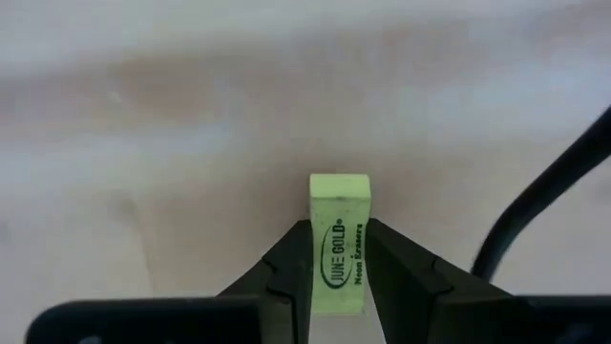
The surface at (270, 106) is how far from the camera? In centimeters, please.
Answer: ~10.2 centimeters
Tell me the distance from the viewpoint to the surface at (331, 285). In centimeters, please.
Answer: ~9.6 centimeters
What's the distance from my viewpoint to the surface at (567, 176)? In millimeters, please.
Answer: ~109 millimeters
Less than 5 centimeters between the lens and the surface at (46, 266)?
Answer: nope
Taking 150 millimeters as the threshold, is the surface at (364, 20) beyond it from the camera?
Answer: nope
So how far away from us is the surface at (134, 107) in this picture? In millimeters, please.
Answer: ~101 millimeters
